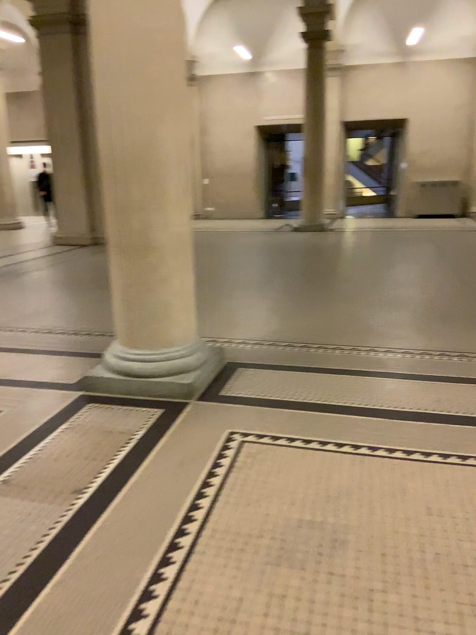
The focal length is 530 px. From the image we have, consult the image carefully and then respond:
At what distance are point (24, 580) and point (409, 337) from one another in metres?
3.28

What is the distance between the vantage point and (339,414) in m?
2.95

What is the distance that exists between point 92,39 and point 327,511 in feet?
8.87

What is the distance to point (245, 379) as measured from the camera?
349 centimetres

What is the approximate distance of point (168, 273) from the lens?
3184mm

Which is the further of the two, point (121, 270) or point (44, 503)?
point (121, 270)

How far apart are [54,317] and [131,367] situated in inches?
77.9

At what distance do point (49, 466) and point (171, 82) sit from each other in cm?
210

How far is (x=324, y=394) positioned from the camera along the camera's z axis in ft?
10.6

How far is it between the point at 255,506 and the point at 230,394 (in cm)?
115

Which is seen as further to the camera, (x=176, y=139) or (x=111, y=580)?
(x=176, y=139)

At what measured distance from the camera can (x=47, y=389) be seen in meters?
3.38

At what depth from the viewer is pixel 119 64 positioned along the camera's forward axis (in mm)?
2910

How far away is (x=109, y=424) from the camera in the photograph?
2.89 meters

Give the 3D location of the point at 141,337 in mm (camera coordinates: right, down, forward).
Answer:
(-587, 164, 3236)

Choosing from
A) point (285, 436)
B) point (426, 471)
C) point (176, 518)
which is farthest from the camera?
point (285, 436)

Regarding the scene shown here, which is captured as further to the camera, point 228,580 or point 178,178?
point 178,178

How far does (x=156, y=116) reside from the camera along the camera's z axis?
292 centimetres

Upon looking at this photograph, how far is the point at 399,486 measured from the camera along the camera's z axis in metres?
2.26

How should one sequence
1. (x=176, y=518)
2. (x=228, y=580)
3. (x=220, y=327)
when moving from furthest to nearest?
(x=220, y=327) → (x=176, y=518) → (x=228, y=580)

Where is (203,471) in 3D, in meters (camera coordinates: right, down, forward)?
(-0.15, 0.74, 2.42)

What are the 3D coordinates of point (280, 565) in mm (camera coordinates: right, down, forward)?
(149, 881, 1823)

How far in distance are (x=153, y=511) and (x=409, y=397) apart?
1706 millimetres
